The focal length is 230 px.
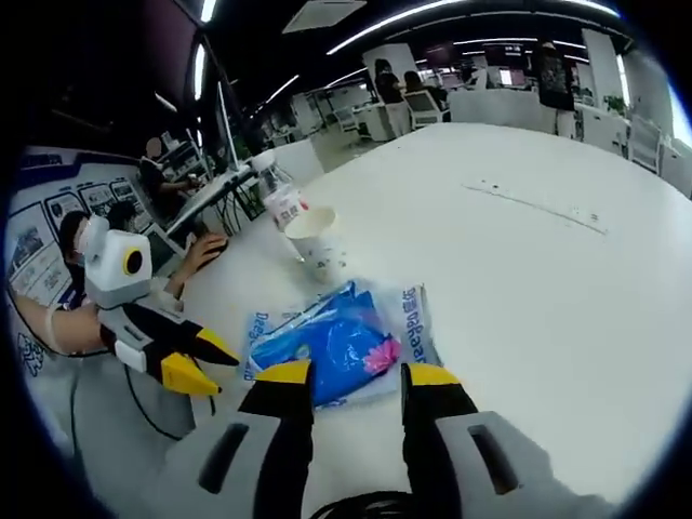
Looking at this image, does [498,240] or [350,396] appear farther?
[498,240]

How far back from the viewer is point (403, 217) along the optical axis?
35.5 centimetres

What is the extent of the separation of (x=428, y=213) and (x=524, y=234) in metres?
0.155

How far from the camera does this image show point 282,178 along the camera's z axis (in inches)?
11.13

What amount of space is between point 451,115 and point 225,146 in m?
0.961

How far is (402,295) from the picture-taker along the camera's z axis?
0.748 ft

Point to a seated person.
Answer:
(71, 242)

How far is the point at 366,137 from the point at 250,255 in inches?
174.66

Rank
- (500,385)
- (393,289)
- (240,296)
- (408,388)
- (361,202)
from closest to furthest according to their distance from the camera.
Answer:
(408,388) < (500,385) < (393,289) < (240,296) < (361,202)

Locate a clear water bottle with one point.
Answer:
[281,195]

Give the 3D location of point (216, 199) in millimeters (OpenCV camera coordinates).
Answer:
(-335, -153, 457)

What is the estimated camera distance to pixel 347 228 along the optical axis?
1.264 ft

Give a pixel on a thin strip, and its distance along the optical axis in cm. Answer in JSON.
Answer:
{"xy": [530, 204], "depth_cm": 27.9}

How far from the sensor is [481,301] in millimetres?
203

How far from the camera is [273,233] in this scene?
0.479 metres

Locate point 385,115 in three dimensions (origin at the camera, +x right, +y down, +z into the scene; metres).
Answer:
(0.483, -2.482, 3.216)

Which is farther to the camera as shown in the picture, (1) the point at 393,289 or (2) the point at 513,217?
(2) the point at 513,217

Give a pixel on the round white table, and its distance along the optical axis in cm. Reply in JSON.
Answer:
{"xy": [541, 271], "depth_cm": 19.5}

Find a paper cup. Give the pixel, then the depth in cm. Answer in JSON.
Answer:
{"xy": [319, 244], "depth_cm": 25.0}

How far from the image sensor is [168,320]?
0.159m

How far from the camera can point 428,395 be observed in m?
0.078

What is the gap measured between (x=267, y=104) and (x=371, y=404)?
5.496 metres
